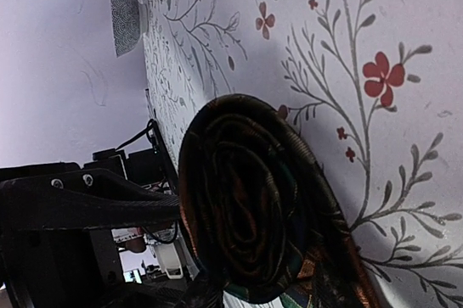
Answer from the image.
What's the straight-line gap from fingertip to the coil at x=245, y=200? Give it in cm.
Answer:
The straight-line distance between the gripper tips and the coil at x=245, y=200 is 3 centimeters.
